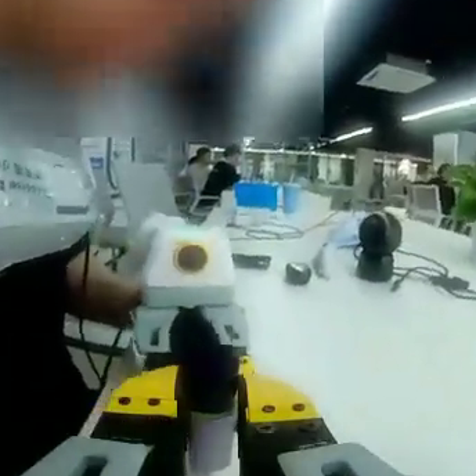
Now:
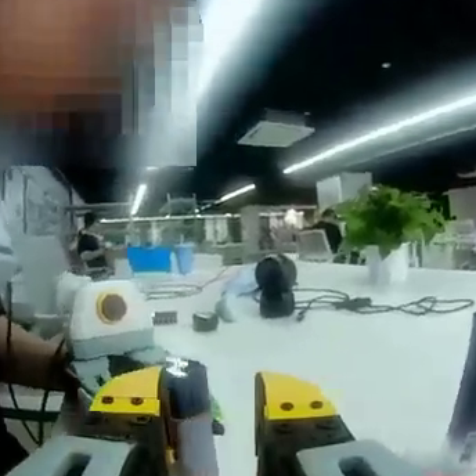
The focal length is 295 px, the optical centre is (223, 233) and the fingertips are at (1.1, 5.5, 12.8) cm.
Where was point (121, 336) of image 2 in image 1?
[194, 289]
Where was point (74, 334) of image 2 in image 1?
[148, 279]
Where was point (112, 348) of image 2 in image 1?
[184, 299]
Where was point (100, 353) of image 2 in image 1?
[171, 303]
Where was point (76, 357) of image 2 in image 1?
[148, 304]
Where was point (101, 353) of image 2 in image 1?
[172, 303]
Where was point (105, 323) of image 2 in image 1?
[181, 273]
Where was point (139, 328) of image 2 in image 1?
[215, 283]
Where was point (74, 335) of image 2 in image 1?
[148, 281]
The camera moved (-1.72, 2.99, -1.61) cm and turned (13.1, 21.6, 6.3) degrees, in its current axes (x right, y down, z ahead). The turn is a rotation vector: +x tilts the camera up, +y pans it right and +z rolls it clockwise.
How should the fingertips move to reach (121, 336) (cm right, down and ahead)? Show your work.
In image 1: (194, 289)
Lens distortion: too large to triangulate
Depth ≈ 23.3 cm
Right of the camera ≈ -8.8 cm
Down from the camera ≈ 8.9 cm
Offset = (right, down, depth) − fingertips = (-8.8, 8.9, 23.3) − (1.1, 5.5, 12.8) = (-9.9, 3.4, 10.5) cm
Would closing now pinch that exact spot? no
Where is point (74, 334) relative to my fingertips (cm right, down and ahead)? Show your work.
In image 1: (148, 279)
Lens distortion: too large to triangulate
Depth ≈ 20.8 cm
Right of the camera ≈ -12.2 cm
Down from the camera ≈ 8.2 cm
Offset = (right, down, depth) − fingertips = (-12.2, 8.2, 20.8) − (1.1, 5.5, 12.8) = (-13.3, 2.7, 8.0) cm
Would closing now pinch that exact spot? no
